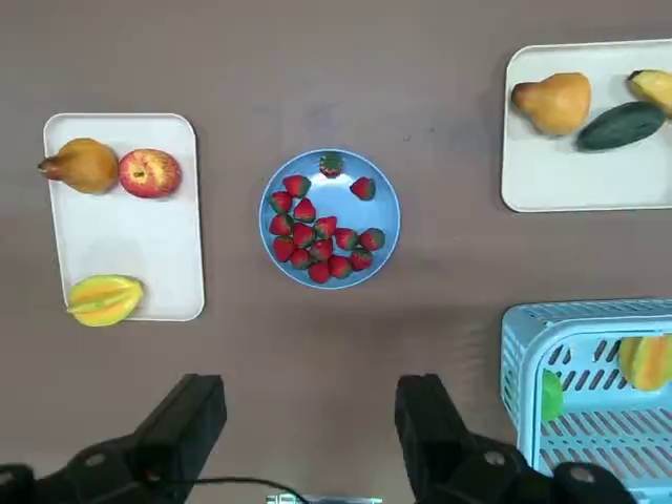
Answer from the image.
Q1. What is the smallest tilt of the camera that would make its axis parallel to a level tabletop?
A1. 79°

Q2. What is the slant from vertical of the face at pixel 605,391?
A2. 90°

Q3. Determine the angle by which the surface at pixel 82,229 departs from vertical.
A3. 90°

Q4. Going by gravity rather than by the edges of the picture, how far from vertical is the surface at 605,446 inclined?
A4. 3°

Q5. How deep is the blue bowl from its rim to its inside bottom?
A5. 2.0 centimeters

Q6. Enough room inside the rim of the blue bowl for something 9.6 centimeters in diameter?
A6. yes

